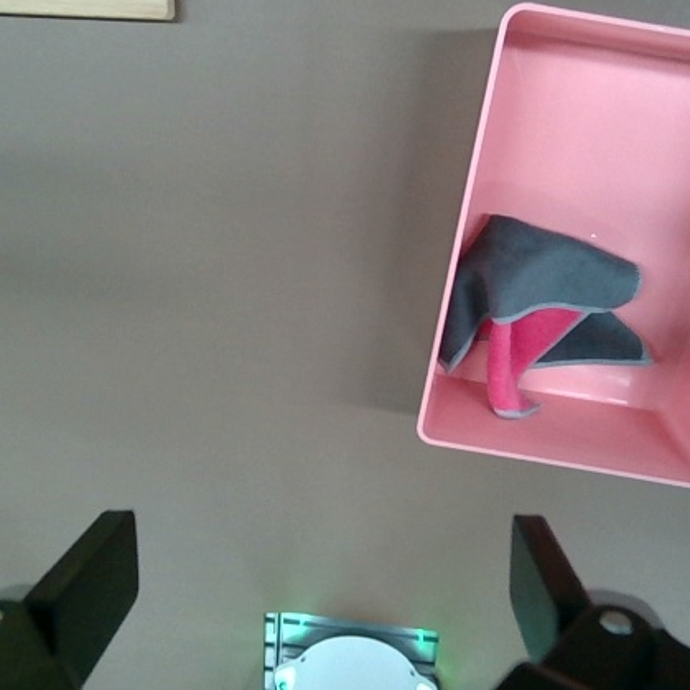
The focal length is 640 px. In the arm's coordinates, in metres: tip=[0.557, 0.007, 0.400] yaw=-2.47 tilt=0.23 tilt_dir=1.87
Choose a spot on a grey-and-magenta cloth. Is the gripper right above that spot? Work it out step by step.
Grey-and-magenta cloth: at (536, 293)
Spot straight below the gripper: (395, 214)
Gap right in the image ≈ 0.117 m
Gap up in the image ≈ -0.060 m
Image right, in the arm's axes = (cos(yaw), sin(yaw)) = (cos(-2.47), sin(-2.47)) = (-0.783, -0.622)
Image up, in the arm's axes = (-sin(yaw), cos(yaw)) = (0.622, -0.783)
Move = gap right × image right + gap up × image up = 0.117 × (-0.783, -0.622) + (-0.060) × (0.622, -0.783) = (-0.129, -0.026) m
New position = tip + move = (0.557, 0.007) + (-0.129, -0.026) = (0.428, -0.019) m
Distance to move = √((-0.129)² + (-0.026)²) = 0.132 m
Lined up (within 0.02 m)? 0.132 ≥ 0.02, so no
